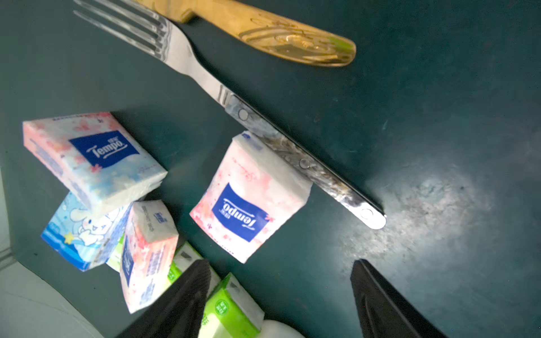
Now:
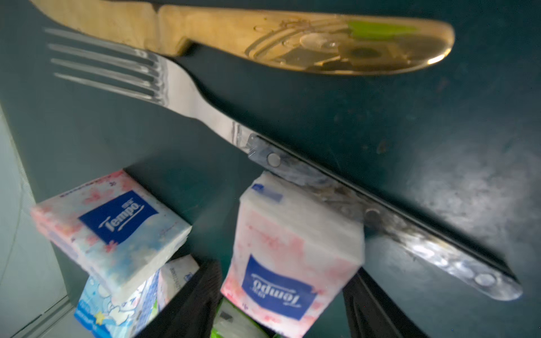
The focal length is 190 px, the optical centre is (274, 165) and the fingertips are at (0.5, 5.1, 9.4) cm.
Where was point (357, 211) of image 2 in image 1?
[295, 160]
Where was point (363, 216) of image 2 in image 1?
[298, 164]
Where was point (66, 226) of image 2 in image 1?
[57, 144]
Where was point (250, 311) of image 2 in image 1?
[213, 230]
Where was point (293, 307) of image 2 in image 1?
[248, 229]
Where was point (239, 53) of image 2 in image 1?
[232, 33]
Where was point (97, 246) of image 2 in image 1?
[84, 165]
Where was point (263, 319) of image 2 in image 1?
[221, 238]
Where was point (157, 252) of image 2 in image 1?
[135, 183]
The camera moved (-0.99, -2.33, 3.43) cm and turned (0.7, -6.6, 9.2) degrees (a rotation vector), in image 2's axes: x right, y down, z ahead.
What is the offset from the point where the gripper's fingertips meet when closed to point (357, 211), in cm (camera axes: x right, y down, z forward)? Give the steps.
Same point in image 1: (295, 160)
Lens distortion: small
Without the rotation = (295, 160) rotated by (-0.7, 6.6, -9.2) degrees = (317, 157)
Parallax in y = 157 − 211 = -54 px
Pixels from centre = 157 − 165 = -8 px
Depth = (focal length × move down − pixels from centre × move ahead) ÷ parallax = (190 × (-2.33) − (-8) × 3.43) ÷ (-54) = (-442.7 − (-27.44)) ÷ (-54) = -415.26 ÷ (-54) = 7.7 cm
Right of the camera ≈ 3.4 cm
Down from the camera ≈ 1.7 cm
Offset = (right, down, depth) − fingertips = (3.4, 1.7, 7.7) − (0.5, 5.1, 9.4) = (2.9, -3.4, -1.7) cm
Between the fingers? no
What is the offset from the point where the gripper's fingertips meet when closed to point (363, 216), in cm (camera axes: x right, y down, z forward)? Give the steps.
Same point in image 1: (298, 164)
Lens distortion: small
Without the rotation = (298, 164) rotated by (-0.7, 6.6, -9.2) degrees = (320, 161)
Parallax in y = 161 − 216 = -55 px
Pixels from centre = 161 − 165 = -4 px
Depth = (focal length × move down − pixels from centre × move ahead) ÷ parallax = (190 × (-2.33) − (-4) × 3.43) ÷ (-55) = (-442.7 − (-13.72)) ÷ (-55) = -428.98 ÷ (-55) = 7.8 cm
Right of the camera = (x − centre x) × depth ÷ focal length = (363 − 274) × 7.8 ÷ 190 = 3.7 cm
Down from the camera = (y − centre y) × depth ÷ focal length = (216 − 165) × 7.8 ÷ 190 = 2.1 cm
Offset = (right, down, depth) − fingertips = (3.7, 2.1, 7.8) − (0.5, 5.1, 9.4) = (3.2, -3.0, -1.6) cm
Between the fingers? no
